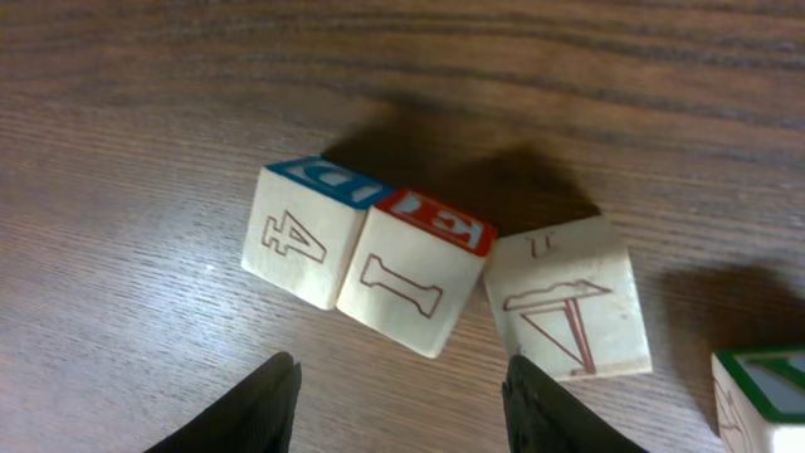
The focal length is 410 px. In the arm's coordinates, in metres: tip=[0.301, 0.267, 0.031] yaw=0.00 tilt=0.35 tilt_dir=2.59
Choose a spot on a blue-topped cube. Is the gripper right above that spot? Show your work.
Blue-topped cube: at (308, 233)
Spot straight below the gripper: (409, 353)
Gap right in the picture ≈ -0.027 m
Gap up in the picture ≈ 0.029 m
Picture right, in the arm's axes = (cos(yaw), sin(yaw)) = (cos(0.00), sin(0.00)) = (1.000, 0.000)
Picture up, in the arm's axes = (-sin(yaw), cos(yaw)) = (0.000, 1.000)
Move = gap right × picture right + gap up × picture up = -0.027 × (1.000, 0.000) + 0.029 × (0.000, 1.000) = (-0.027, 0.029) m
Goal = tip + move = (0.301, 0.267) + (-0.027, 0.029) = (0.274, 0.296) m
Distance to move = √((-0.027)² + 0.029²) = 0.040 m
Lined up (within 0.02 m)? 0.040 ≥ 0.02, so no
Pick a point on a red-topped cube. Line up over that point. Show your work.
Red-topped cube: at (413, 272)
Spot straight below the gripper: (409, 353)
Gap right in the picture ≈ 0.001 m
Gap up in the picture ≈ 0.022 m
Picture right, in the arm's axes = (cos(yaw), sin(yaw)) = (cos(0.00), sin(0.00)) = (1.000, 0.000)
Picture up, in the arm's axes = (-sin(yaw), cos(yaw)) = (0.000, 1.000)
Move = gap right × picture right + gap up × picture up = 0.001 × (1.000, 0.000) + 0.022 × (0.000, 1.000) = (0.001, 0.022) m
Goal = tip + move = (0.301, 0.267) + (0.001, 0.022) = (0.302, 0.289) m
Distance to move = √(0.001² + 0.022²) = 0.022 m
Lined up before moving (within 0.02 m)? 0.022 ≥ 0.02, so no
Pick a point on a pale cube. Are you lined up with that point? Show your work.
Pale cube: at (572, 302)
Spot straight below the gripper: (409, 353)
Gap right in the picture ≈ 0.037 m
Gap up in the picture ≈ 0.019 m
Picture right, in the arm's axes = (cos(yaw), sin(yaw)) = (cos(0.00), sin(0.00)) = (1.000, 0.000)
Picture up, in the arm's axes = (-sin(yaw), cos(yaw)) = (0.000, 1.000)
Move = gap right × picture right + gap up × picture up = 0.037 × (1.000, 0.000) + 0.019 × (0.000, 1.000) = (0.037, 0.019) m
Goal = tip + move = (0.301, 0.267) + (0.037, 0.019) = (0.338, 0.286) m
Distance to move = √(0.037² + 0.019²) = 0.042 m
Lined up (within 0.02 m)? 0.042 ≥ 0.02, so no
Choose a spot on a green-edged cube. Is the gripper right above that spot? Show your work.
Green-edged cube: at (761, 397)
Spot straight below the gripper: (409, 353)
Gap right in the picture ≈ 0.079 m
Gap up in the picture ≈ -0.002 m
Picture right, in the arm's axes = (cos(yaw), sin(yaw)) = (cos(0.00), sin(0.00)) = (1.000, 0.000)
Picture up, in the arm's axes = (-sin(yaw), cos(yaw)) = (0.000, 1.000)
Move = gap right × picture right + gap up × picture up = 0.079 × (1.000, 0.000) + (-0.002) × (0.000, 1.000) = (0.079, -0.002) m
Goal = tip + move = (0.301, 0.267) + (0.079, -0.002) = (0.380, 0.265) m
Distance to move = √(0.079² + (-0.002)²) = 0.079 m
Lined up (within 0.02 m)? 0.079 ≥ 0.02, so no
